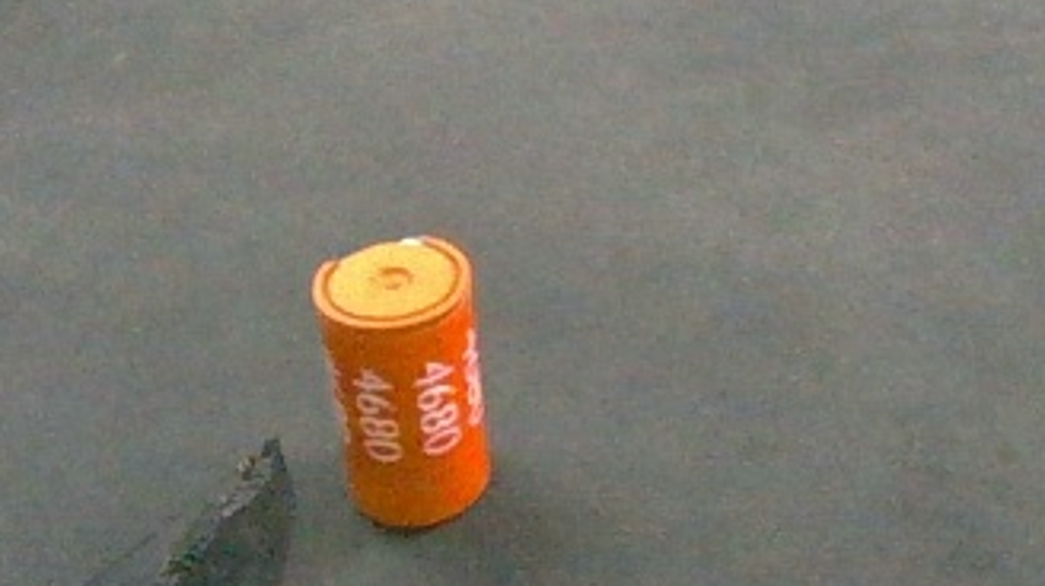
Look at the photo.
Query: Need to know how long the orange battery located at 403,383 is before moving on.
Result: 89 mm
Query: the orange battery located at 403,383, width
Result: 42 mm
